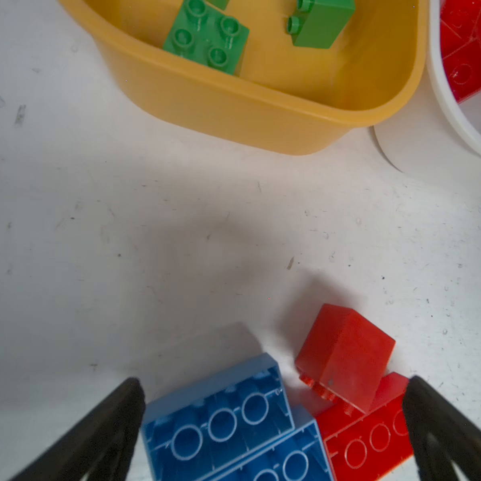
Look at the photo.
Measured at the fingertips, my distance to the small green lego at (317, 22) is 19.2 cm.
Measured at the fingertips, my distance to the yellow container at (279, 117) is 10.1 cm.
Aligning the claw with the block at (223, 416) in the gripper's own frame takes 2.2 cm left and 4.0 cm down.
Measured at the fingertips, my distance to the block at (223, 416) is 4.8 cm.
